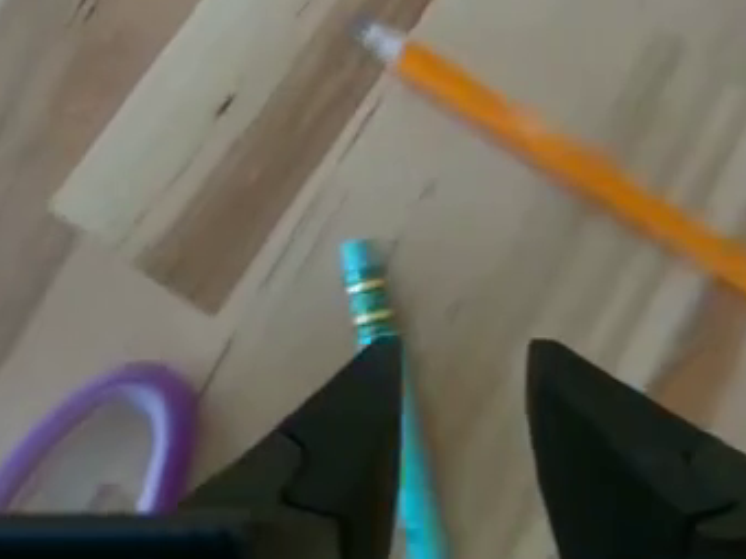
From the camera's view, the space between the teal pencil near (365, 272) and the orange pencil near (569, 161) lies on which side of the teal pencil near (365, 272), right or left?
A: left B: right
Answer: B: right
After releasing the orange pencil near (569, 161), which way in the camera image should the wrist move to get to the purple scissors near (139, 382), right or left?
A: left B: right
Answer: A: left
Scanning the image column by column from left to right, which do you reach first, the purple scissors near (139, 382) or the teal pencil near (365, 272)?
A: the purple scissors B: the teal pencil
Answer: A: the purple scissors
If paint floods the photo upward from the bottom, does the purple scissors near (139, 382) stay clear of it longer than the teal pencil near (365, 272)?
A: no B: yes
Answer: A: no
